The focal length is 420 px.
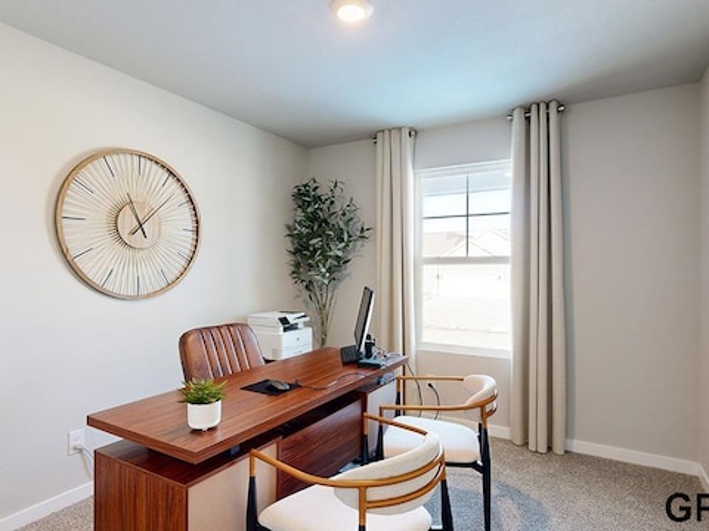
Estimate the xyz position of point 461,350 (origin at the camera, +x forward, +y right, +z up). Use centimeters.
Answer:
(352, 91, -72)

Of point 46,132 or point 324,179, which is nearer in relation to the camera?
point 46,132

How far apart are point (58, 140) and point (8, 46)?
479 mm

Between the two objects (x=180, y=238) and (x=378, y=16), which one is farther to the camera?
(x=180, y=238)

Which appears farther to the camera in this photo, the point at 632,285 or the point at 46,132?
the point at 632,285

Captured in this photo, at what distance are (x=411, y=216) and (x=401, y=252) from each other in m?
0.34

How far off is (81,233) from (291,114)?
1.73 meters

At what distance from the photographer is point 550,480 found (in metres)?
2.61

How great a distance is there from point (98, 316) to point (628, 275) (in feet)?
11.3

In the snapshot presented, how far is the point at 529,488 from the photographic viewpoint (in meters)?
2.50

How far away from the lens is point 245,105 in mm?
3201

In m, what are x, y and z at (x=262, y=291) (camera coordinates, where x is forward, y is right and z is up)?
(3.78, -0.81, -0.23)

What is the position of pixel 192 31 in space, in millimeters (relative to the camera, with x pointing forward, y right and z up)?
(2209, -834, 1213)

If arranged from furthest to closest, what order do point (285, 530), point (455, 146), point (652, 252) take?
1. point (455, 146)
2. point (652, 252)
3. point (285, 530)

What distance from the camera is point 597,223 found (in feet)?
9.67

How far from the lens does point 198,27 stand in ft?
7.11

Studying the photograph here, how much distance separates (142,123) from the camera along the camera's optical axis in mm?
2824

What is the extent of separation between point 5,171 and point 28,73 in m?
0.55

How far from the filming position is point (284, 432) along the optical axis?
1.76 metres

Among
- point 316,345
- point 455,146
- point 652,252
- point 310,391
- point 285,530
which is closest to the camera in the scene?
point 285,530

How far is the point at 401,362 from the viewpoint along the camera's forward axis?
252cm

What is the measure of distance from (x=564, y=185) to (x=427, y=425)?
2035mm

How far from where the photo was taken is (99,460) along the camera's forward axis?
4.99ft
